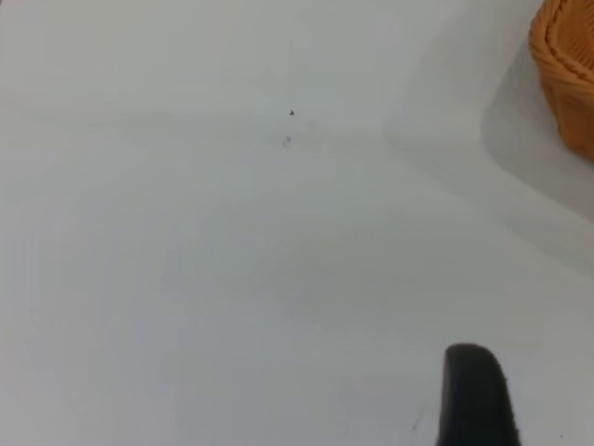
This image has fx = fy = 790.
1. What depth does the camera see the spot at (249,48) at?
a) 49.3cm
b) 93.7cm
a) 49.3cm
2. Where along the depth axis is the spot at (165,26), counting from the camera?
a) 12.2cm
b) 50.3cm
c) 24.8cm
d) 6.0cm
b) 50.3cm
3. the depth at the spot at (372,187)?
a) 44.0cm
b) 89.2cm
a) 44.0cm
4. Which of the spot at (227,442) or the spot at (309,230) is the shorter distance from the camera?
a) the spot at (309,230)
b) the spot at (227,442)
b) the spot at (227,442)
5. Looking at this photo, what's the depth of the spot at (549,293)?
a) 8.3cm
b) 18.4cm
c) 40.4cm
c) 40.4cm
